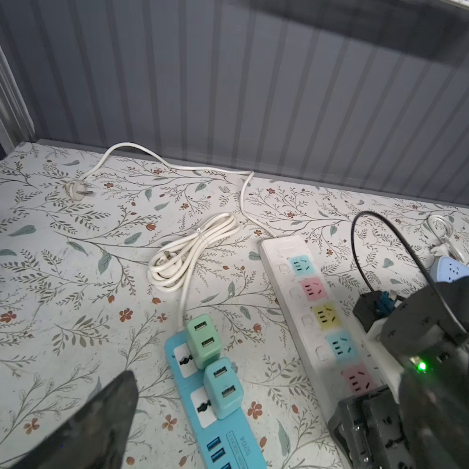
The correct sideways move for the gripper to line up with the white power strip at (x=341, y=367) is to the right.
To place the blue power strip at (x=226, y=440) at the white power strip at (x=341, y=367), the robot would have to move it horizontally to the right in the image.
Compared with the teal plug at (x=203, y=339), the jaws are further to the right in the image.
